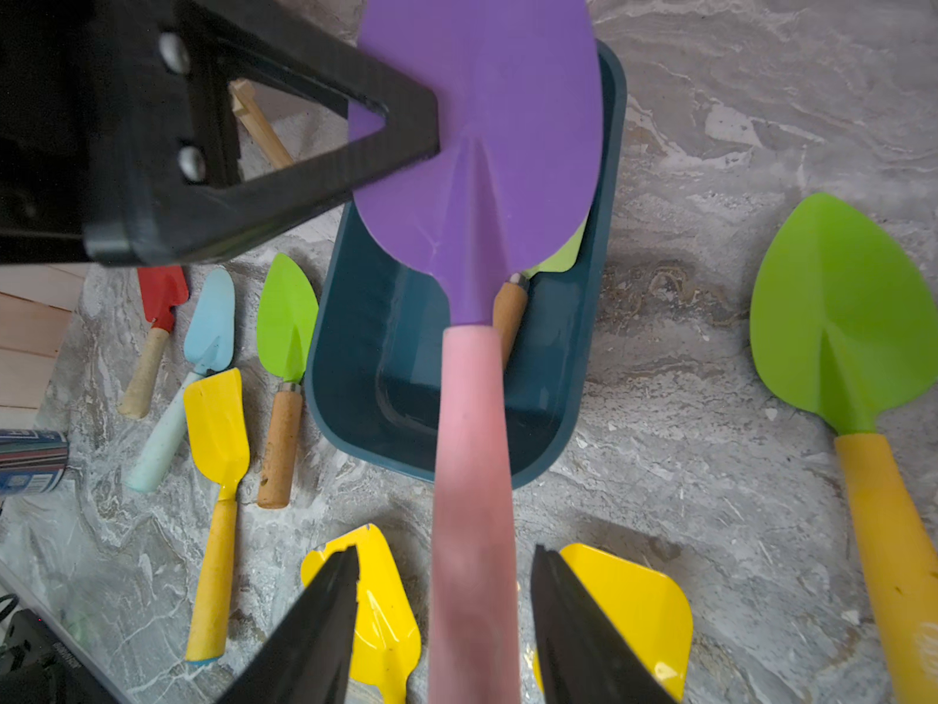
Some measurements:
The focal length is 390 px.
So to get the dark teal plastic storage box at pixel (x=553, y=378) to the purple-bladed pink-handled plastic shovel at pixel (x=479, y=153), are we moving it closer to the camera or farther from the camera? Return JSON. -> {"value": "closer"}
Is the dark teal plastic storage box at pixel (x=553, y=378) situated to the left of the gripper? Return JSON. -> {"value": false}
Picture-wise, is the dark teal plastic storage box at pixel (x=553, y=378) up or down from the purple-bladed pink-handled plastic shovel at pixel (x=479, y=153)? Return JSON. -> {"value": "down"}
